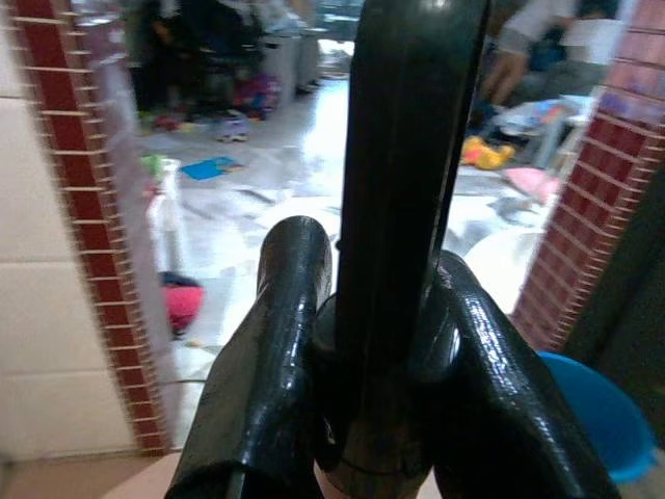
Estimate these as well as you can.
Distance between point [116, 349] and point [25, 211] please
Use cm.
Somewhere around 27.0 cm.

What's the straight distance from point [76, 193] over to point [622, 166]? Use cm.
Roughly 88.4 cm.

the depth at point [25, 211]? Use cm.
Depth: 55.8 cm.

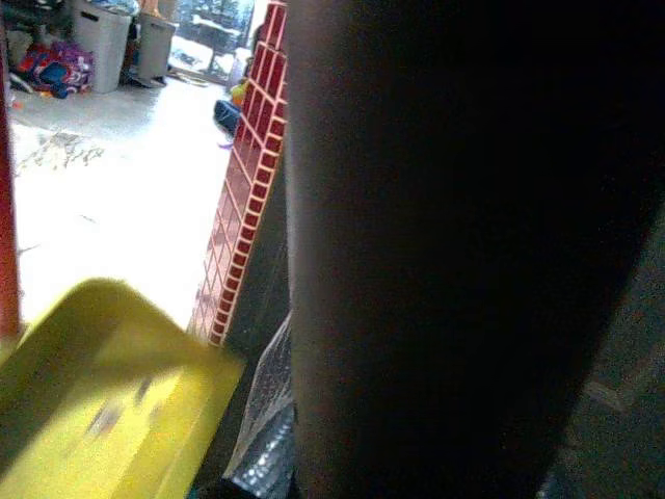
Distance between point [422, 323] and point [420, 159] please
Use cm.
Somewhere around 2.4 cm.

What's the straight distance from point [472, 319] over to point [396, 286]? Use cm.
Roughly 1.2 cm.

the depth at point [422, 323]? Use cm.
Depth: 6.4 cm.

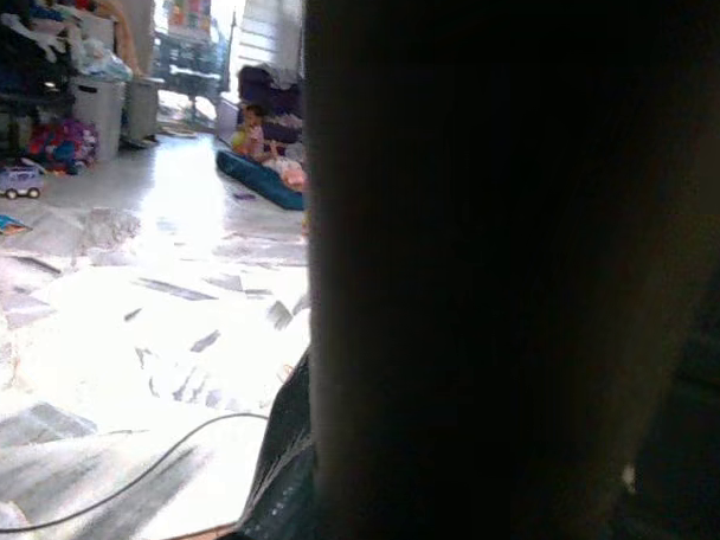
Distance between point [103, 438] and the handle at pixel [477, 284] please
Use cm.
Somewhere around 127.1 cm.

What's the straight distance from point [25, 515] over to point [218, 479]? Use cm.
Roughly 35.2 cm.

the depth at point [218, 479]? Use cm.
Depth: 107.6 cm.

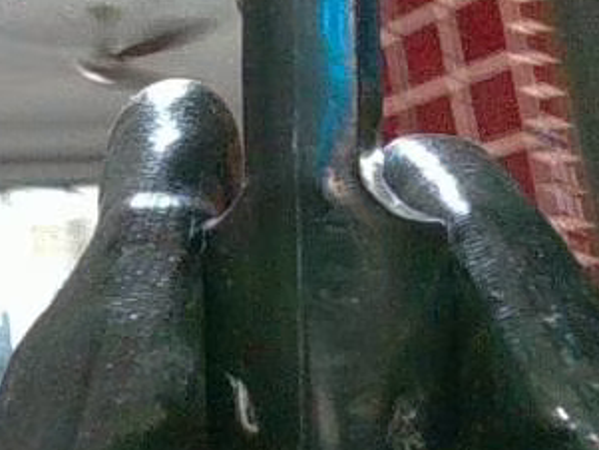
Distance between point [520, 305] and point [146, 403] please
Use cm.
Somewhere around 2.8 cm.

What's the straight distance from point [434, 148] over to point [484, 70]? Use cm.
Roughly 46.7 cm.

the depth at point [319, 56]? Use cm.
Depth: 6.8 cm.

